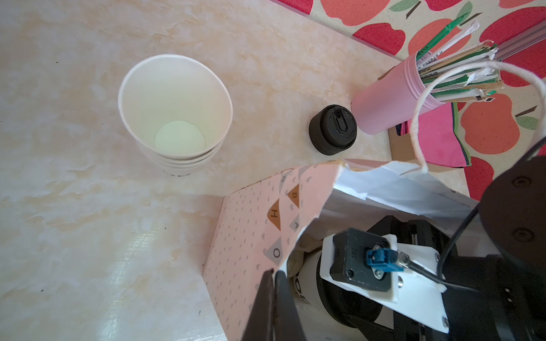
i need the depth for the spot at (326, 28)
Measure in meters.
That's 0.508 m.
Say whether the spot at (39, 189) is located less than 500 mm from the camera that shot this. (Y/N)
Y
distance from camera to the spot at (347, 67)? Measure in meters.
Roughly 0.517 m.
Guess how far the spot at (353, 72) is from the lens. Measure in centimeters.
That's 52.2 cm.
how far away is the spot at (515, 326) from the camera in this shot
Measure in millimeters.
The depth is 107 mm.
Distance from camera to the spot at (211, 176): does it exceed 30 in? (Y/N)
N
